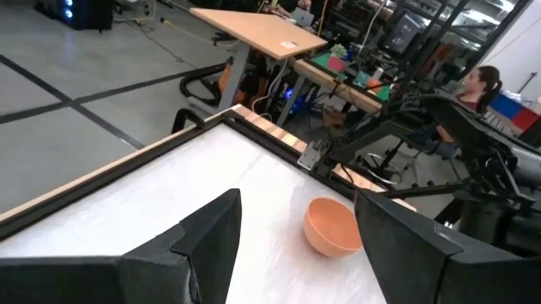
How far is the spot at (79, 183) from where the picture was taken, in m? 0.505
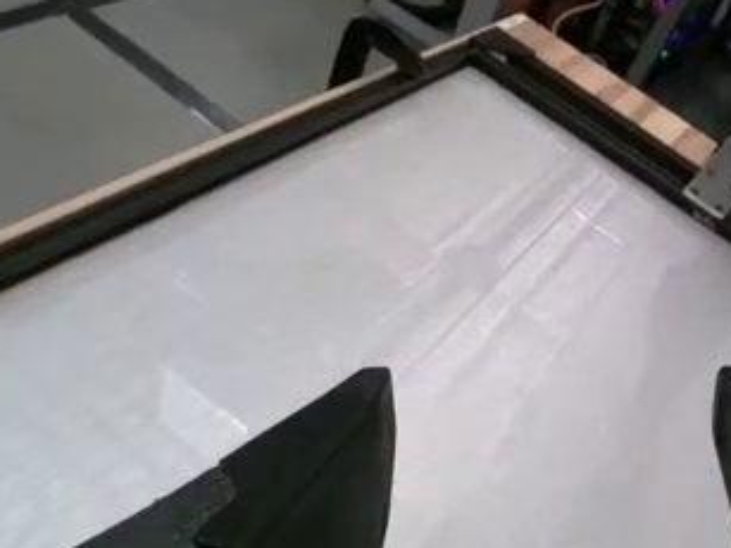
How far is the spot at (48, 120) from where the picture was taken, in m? 1.893
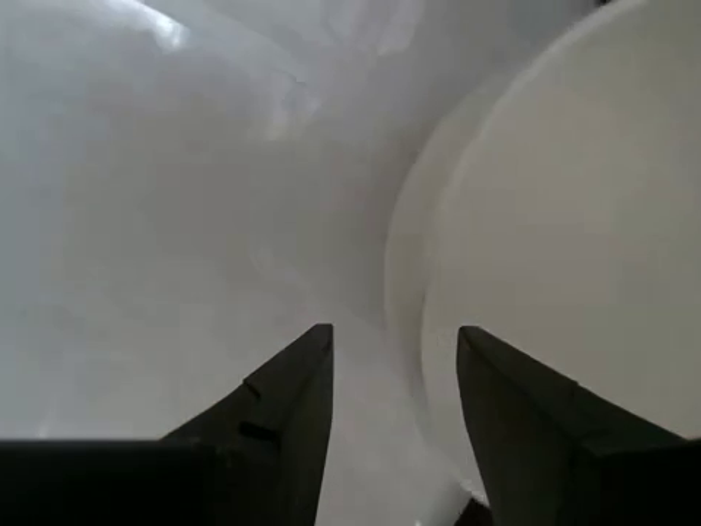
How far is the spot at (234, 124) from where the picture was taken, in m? 0.164
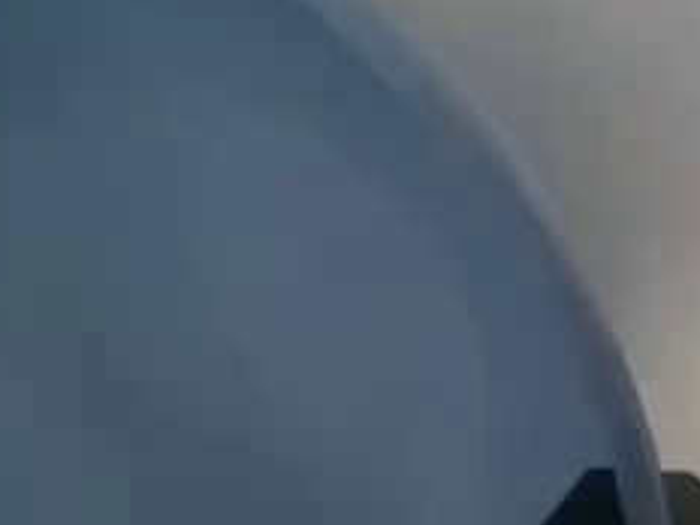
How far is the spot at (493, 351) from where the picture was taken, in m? 0.114
